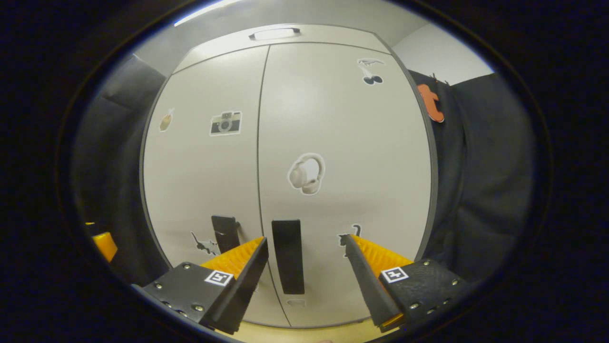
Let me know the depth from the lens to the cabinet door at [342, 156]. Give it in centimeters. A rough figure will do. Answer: 17 cm
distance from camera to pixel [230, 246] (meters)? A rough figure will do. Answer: 0.13 m
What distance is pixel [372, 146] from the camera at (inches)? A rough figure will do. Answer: 7 in
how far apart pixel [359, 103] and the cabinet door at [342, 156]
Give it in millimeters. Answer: 86 mm
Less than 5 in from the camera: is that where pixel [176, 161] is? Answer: no
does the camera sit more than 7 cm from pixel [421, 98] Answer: yes
